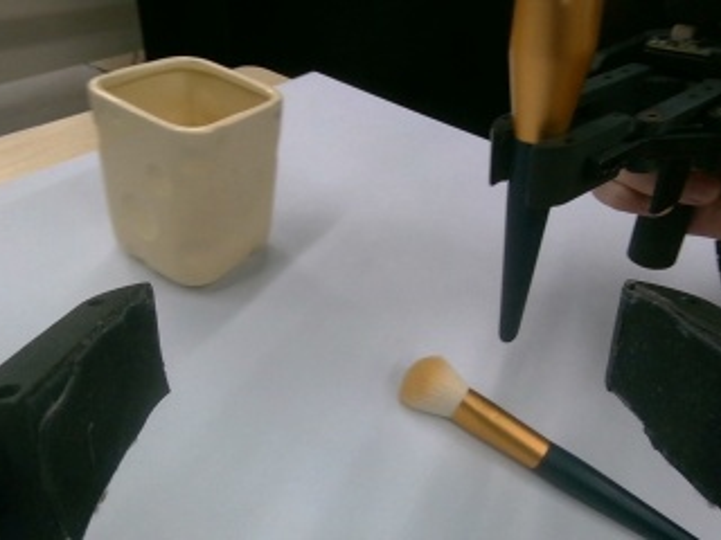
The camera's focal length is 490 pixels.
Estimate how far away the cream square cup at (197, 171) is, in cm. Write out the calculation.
Actual span ≈ 13.6 cm
Edge pixels: (177, 56), (216, 278)
Span in the image = sqrt((216 - 177)^2 + (278 - 56)^2) = 225 px
Depth = focal length * actual span / span in the image = 490 * 13.6 / 225 = 29.6 cm
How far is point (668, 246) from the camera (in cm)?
25.0
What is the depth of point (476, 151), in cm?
51.8
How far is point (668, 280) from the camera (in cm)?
39.4
